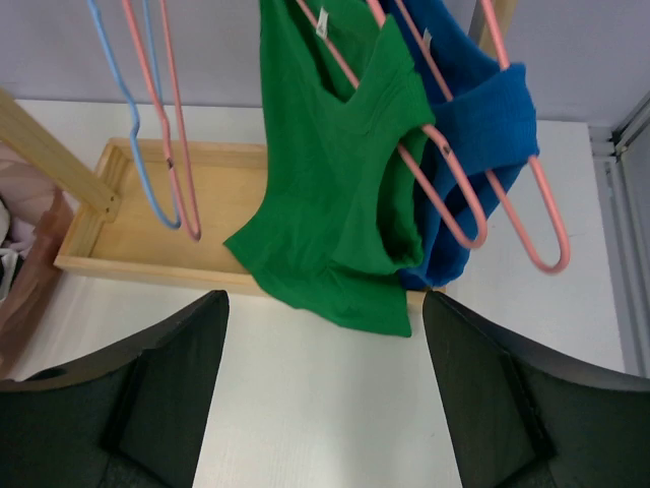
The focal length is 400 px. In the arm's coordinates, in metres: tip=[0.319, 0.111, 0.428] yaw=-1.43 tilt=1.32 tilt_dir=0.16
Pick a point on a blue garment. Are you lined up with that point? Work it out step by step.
Blue garment: at (488, 112)
Where the gripper would land, going straight down: (359, 400)
Error right in the image ≈ 0.081 m
Error up in the image ≈ 0.099 m
Image right, in the arm's axes = (cos(yaw), sin(yaw)) = (cos(-1.43), sin(-1.43)) = (0.140, -0.990)
Image up, in the arm's axes = (-sin(yaw), cos(yaw)) = (0.990, 0.140)
Move = error right × image right + error up × image up = 0.081 × (0.140, -0.990) + 0.099 × (0.990, 0.140) = (0.109, -0.066) m
Goal = tip + move = (0.319, 0.111) + (0.109, -0.066) = (0.428, 0.045) m
Length of the move = √(0.109² + (-0.066)²) = 0.127 m
Lined up (within 0.02 m)? 0.127 ≥ 0.02, so no
